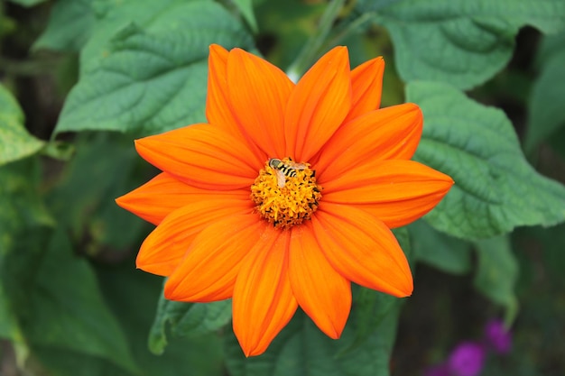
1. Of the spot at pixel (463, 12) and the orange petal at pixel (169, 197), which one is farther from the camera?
spot at pixel (463, 12)
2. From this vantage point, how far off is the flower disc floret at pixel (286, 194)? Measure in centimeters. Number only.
24
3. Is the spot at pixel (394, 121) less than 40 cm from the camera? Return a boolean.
True
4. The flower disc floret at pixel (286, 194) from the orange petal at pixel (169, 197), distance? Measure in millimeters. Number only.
28
